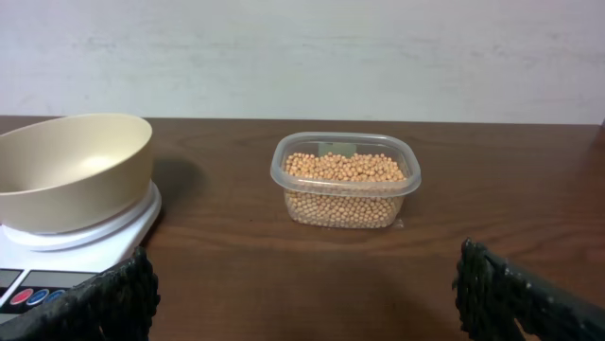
Question: In gripper-forward terms, how far away is the scale at (49, 261) from the tips?
A: 878 millimetres
B: 268 millimetres
C: 148 millimetres
D: 485 millimetres
Answer: C

Question: how far r the fingers from the bowl at (77, 159)
A: 391 millimetres
B: 88 millimetres
C: 238 millimetres
D: 145 millimetres
Answer: A

Question: Need to know: does aligning with the scale at (49, 261) require a leftward move of the jaws?
A: Yes
B: No
Answer: A

